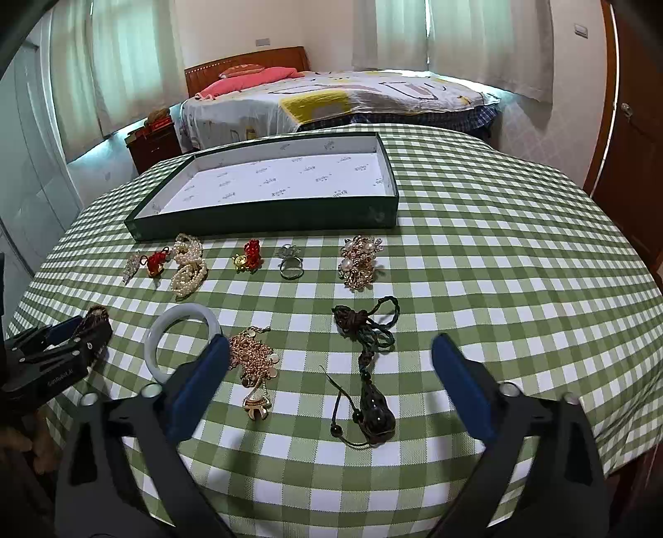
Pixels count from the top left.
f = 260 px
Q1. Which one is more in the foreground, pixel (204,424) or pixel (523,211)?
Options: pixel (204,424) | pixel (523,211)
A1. pixel (204,424)

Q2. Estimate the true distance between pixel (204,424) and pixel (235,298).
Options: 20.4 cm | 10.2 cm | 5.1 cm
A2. 10.2 cm

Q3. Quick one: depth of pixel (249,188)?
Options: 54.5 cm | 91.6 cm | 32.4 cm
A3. 32.4 cm

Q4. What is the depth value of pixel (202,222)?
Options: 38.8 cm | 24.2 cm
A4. 24.2 cm

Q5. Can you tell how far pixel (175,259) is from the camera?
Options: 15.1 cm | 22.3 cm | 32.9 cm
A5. 22.3 cm

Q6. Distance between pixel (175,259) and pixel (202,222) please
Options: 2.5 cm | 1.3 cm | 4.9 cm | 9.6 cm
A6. 4.9 cm

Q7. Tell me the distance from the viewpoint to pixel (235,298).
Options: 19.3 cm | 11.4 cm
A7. 19.3 cm

